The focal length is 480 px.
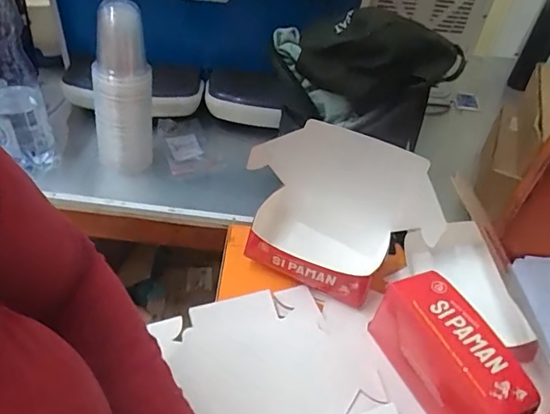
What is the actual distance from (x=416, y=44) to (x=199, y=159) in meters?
0.42

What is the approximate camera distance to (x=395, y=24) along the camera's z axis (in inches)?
24.15

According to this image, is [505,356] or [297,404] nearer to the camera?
[505,356]

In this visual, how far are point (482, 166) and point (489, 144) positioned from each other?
42mm

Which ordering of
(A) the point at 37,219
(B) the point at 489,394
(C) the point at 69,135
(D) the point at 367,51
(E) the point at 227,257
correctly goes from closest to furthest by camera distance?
(A) the point at 37,219 → (B) the point at 489,394 → (D) the point at 367,51 → (E) the point at 227,257 → (C) the point at 69,135

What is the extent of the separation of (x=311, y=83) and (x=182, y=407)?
1.564 ft

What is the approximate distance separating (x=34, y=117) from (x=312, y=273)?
1.627 ft

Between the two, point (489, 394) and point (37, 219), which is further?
point (489, 394)

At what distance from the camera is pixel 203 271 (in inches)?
52.01

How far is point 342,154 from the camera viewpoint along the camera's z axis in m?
0.64

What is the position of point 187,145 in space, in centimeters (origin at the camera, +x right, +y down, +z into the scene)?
(-16.4, -11.6, 89.1)

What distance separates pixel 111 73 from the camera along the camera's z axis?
71.5cm

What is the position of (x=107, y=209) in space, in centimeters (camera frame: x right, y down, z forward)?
(-27.0, 0.3, 75.6)

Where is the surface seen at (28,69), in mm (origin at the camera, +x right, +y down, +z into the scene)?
(-374, -208, 709)

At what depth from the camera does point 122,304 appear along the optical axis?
406 millimetres

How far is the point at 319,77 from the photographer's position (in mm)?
675

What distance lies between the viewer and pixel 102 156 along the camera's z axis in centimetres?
81.8

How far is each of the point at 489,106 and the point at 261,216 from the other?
682 millimetres

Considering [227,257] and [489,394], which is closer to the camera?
[489,394]

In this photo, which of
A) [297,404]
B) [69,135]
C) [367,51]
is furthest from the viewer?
[69,135]

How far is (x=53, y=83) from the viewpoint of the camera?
36.40 inches

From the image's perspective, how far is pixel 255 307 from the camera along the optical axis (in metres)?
0.63

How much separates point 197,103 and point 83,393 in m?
0.71
